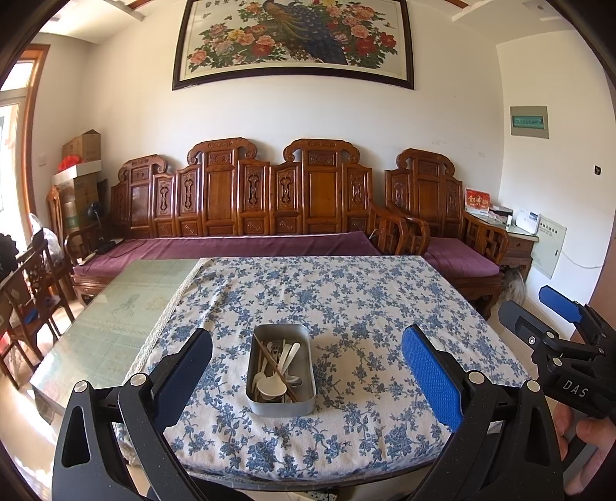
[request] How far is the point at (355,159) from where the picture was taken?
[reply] 1.50 metres.
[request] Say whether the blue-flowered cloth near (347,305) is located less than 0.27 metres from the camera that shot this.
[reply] No.
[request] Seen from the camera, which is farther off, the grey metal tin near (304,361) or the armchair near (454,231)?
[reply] The armchair.
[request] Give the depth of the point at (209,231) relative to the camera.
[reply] 1.57 metres.
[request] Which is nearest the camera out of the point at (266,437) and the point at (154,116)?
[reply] The point at (266,437).
